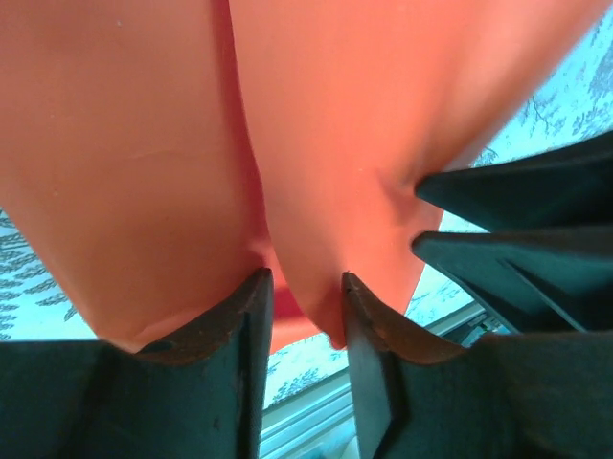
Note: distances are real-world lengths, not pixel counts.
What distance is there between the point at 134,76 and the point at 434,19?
11.4cm

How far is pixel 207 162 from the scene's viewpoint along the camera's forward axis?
0.372 feet

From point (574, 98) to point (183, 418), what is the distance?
1.128 feet

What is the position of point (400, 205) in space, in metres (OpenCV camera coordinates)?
(0.049, -0.013, 0.187)

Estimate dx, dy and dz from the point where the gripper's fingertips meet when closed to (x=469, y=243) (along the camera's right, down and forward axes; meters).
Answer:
(0.067, -0.013, 0.003)

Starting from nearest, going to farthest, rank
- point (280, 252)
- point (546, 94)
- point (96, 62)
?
point (96, 62), point (280, 252), point (546, 94)

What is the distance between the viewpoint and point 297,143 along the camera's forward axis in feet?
0.429

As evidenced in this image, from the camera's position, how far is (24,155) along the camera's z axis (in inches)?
3.38

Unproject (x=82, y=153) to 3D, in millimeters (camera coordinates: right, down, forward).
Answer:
(-55, -19, 93)

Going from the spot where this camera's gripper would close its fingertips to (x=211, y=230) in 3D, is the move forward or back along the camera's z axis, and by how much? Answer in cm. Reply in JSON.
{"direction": "back", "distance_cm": 2.2}

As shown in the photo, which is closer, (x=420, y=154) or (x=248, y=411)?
(x=248, y=411)

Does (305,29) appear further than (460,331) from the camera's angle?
No

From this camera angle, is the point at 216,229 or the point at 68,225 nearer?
the point at 68,225

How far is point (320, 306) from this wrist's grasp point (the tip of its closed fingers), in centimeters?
2.5

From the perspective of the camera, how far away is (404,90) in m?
0.154

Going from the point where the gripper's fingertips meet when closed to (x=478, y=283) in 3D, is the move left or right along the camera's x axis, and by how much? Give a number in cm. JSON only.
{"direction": "right", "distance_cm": 7.8}

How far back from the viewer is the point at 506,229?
0.636 ft

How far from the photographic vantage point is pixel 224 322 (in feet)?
0.299

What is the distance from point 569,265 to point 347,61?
11.3cm

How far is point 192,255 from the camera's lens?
12.8cm

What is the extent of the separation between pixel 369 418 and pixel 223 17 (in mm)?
107

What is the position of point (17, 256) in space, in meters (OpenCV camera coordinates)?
(-0.077, 0.007, 0.100)

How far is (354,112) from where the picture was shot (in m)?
0.142

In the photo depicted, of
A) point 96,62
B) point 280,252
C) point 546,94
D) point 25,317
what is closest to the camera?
point 96,62

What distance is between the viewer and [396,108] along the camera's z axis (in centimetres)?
15.5

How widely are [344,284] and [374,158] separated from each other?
0.057 metres

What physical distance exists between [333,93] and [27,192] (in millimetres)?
96
